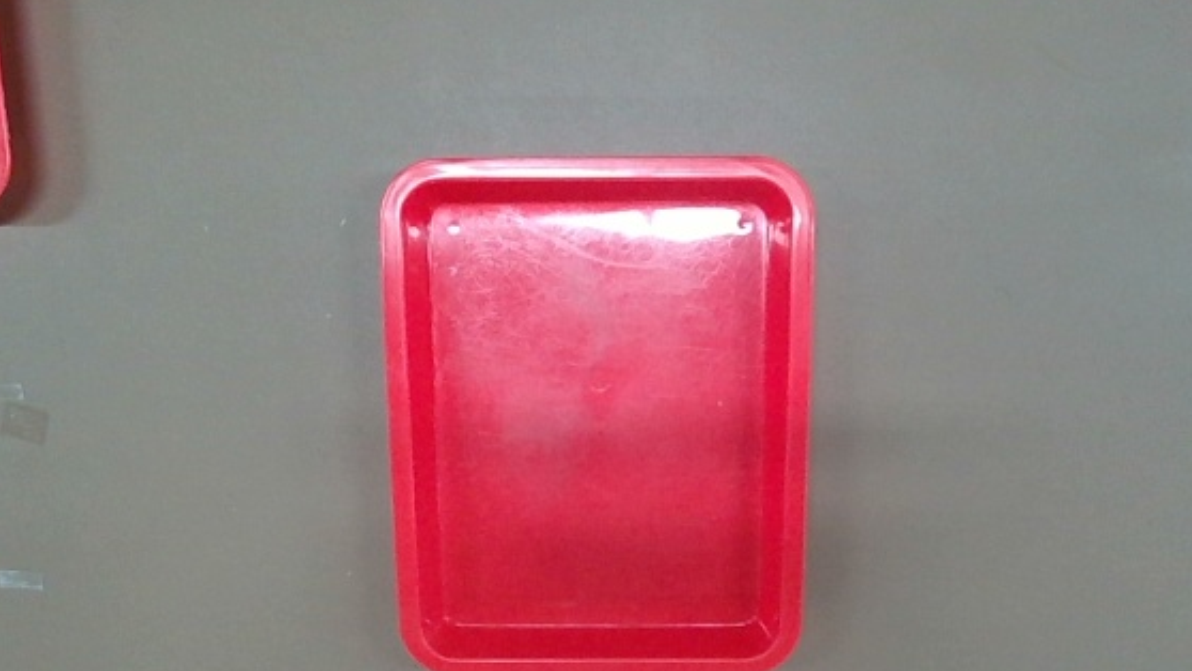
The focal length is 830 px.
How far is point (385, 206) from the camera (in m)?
0.501
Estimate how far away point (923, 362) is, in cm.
54.2
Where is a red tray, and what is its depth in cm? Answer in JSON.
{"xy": [601, 317], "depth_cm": 53.8}
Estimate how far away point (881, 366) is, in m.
0.542
